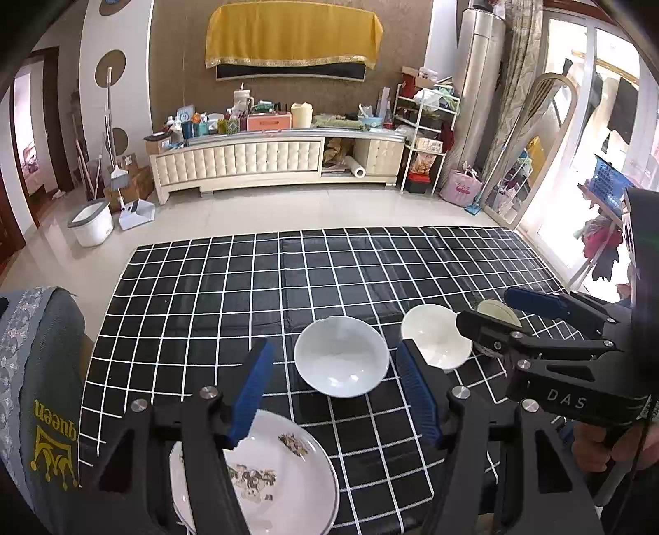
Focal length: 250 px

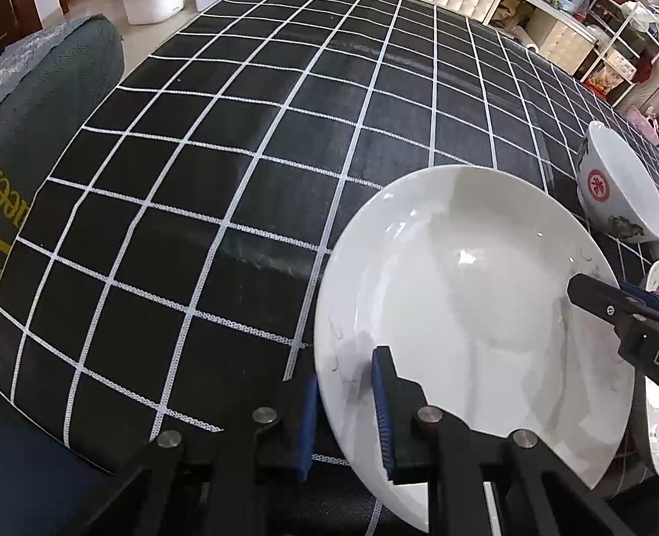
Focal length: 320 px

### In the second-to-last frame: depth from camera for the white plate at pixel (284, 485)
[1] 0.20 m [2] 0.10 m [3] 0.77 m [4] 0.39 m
1

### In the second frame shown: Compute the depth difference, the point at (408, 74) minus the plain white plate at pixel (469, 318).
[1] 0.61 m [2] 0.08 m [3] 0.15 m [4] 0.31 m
2

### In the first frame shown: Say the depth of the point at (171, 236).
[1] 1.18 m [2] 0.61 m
1

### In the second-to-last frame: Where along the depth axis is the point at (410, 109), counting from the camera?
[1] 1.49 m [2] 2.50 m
1

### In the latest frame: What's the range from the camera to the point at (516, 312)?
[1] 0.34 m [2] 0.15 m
2

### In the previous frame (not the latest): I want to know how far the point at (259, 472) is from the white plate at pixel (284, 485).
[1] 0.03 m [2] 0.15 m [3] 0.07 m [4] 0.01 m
1

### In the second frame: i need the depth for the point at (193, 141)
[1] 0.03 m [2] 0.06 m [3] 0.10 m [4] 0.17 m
4

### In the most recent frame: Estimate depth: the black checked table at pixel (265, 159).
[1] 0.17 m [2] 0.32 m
1

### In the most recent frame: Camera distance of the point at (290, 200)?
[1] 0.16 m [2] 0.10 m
1

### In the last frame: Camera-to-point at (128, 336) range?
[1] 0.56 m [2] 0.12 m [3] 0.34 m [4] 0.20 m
2

